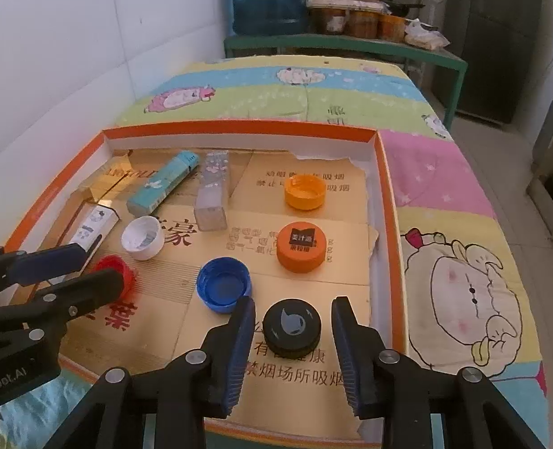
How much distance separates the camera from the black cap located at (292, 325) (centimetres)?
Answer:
roughly 12.9 centimetres
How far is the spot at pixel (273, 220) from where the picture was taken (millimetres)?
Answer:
roughly 188 millimetres
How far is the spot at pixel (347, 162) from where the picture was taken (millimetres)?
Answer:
roughly 233 millimetres
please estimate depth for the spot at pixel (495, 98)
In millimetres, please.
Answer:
roughly 1340 millimetres
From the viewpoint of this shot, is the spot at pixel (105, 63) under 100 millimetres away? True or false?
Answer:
false
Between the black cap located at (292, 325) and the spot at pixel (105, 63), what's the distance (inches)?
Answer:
roughly 18.7 inches
